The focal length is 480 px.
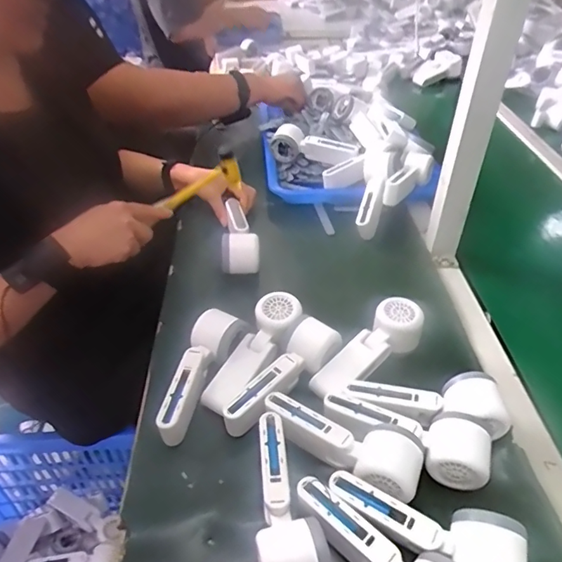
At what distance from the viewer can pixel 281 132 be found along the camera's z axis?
90.9cm

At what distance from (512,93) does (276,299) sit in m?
1.069

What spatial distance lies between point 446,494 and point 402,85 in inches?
45.18

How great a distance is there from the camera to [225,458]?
506mm

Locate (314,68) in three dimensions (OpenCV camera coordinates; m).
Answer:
(0.091, -0.571, 1.298)

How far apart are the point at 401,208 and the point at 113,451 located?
0.686 metres

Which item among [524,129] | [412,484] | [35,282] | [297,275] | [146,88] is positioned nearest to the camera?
[412,484]

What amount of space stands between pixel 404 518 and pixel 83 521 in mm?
778

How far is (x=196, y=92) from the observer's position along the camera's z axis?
3.709 ft

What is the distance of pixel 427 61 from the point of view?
140.3 cm

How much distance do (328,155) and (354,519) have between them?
0.676 meters

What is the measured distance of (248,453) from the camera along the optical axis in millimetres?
513

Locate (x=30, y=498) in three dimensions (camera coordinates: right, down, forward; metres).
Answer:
(-0.509, 0.442, 0.983)

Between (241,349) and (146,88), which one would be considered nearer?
(241,349)

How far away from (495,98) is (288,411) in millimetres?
469

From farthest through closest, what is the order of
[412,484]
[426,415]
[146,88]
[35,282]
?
[146,88] > [35,282] > [426,415] > [412,484]

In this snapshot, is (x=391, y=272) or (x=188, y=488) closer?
(x=188, y=488)

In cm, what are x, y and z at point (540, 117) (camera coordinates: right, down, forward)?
(62.4, -39.2, 116.3)

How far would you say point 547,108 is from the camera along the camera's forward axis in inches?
45.42

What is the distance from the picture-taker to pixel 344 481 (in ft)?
1.461

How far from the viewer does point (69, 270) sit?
596 millimetres

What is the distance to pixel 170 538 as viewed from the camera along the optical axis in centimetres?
44.7
